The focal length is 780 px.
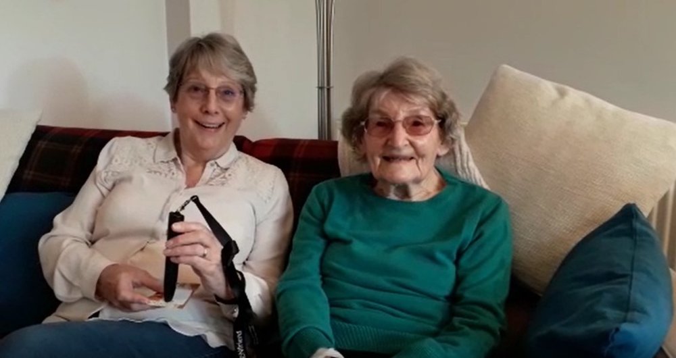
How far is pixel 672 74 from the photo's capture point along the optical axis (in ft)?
7.30

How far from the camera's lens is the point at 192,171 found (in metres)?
1.89

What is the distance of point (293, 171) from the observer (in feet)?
6.54

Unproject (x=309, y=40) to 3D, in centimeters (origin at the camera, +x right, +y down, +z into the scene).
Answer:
(-10, -50, 284)

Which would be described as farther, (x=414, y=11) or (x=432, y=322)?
(x=414, y=11)

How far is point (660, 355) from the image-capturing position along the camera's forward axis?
4.22 feet

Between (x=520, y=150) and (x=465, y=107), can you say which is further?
(x=465, y=107)

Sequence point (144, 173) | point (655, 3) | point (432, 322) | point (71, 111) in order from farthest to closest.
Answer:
point (71, 111) > point (655, 3) > point (144, 173) > point (432, 322)

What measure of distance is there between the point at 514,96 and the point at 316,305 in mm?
669

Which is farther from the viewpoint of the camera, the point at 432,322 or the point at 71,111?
the point at 71,111

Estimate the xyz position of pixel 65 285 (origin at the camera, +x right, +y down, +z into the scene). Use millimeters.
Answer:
(-613, 239, 1756)

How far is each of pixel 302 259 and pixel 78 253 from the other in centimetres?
51

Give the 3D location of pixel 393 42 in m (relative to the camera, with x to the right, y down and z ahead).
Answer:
(0.19, -0.46, 2.63)

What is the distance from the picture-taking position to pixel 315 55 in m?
2.88

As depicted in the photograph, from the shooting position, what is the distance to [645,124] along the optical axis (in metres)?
1.68

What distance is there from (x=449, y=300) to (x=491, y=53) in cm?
111

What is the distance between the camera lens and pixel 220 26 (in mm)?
2719

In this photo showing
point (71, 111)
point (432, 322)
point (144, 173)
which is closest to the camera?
point (432, 322)

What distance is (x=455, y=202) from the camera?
1658mm

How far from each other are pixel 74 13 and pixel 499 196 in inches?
64.3

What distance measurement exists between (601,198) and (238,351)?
0.82 m

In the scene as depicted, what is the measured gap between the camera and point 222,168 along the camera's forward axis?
1.87 meters

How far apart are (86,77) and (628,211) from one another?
74.1 inches
